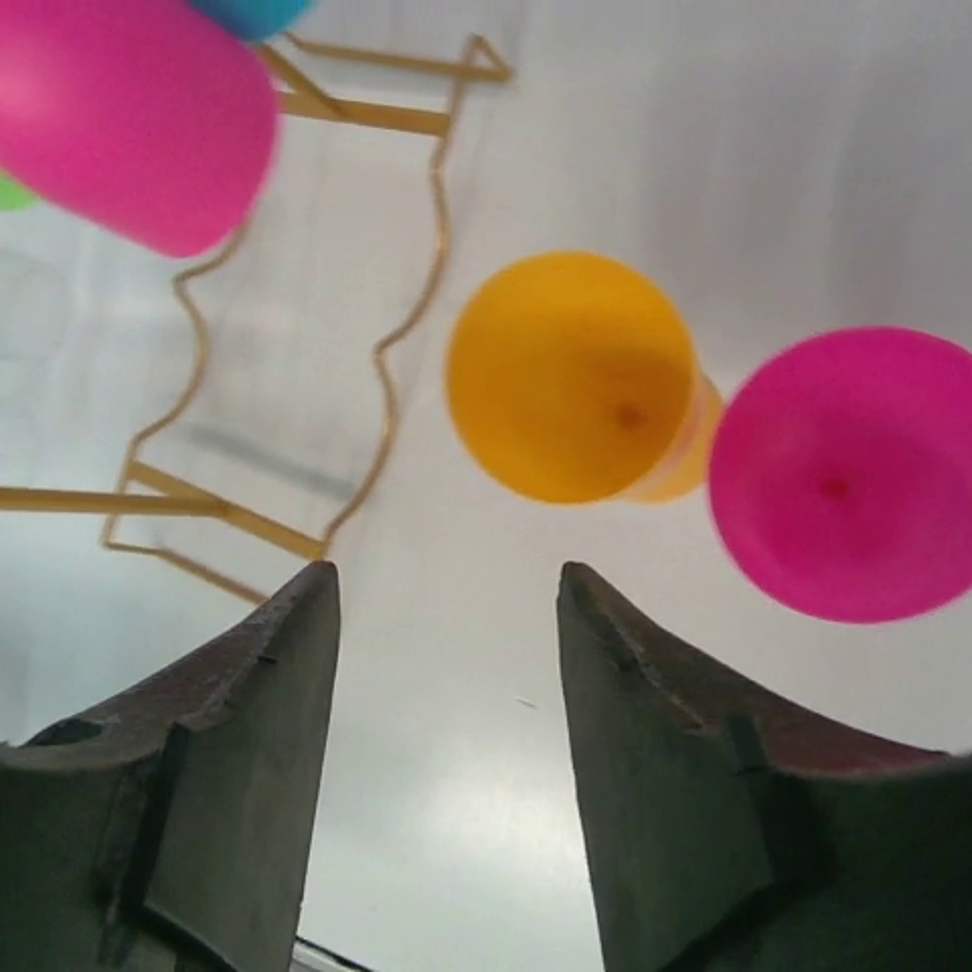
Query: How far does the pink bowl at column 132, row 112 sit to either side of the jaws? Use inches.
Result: left: 3.8 in
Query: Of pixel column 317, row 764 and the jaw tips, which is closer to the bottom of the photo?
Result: pixel column 317, row 764
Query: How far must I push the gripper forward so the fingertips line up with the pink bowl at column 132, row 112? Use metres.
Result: around 0.159 m
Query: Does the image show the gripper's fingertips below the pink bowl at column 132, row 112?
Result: yes
